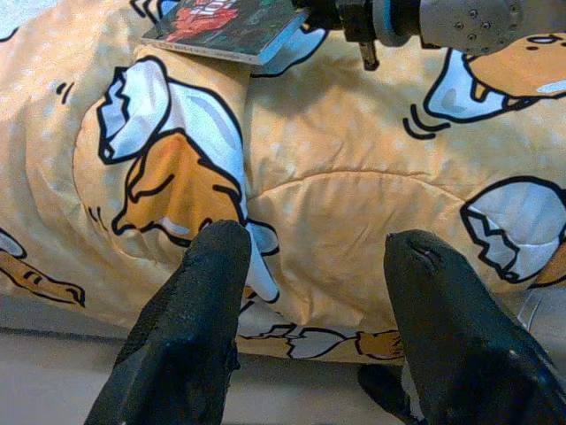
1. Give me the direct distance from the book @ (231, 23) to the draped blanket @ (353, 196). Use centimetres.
22.0 cm
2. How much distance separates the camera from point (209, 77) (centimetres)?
37.7 cm
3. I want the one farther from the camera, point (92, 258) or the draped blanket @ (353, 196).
point (92, 258)
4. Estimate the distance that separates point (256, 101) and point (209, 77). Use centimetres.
5.4 cm
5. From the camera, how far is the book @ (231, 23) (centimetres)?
37.4 cm
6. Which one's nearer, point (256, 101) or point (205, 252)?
point (205, 252)
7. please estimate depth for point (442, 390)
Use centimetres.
6.9 cm
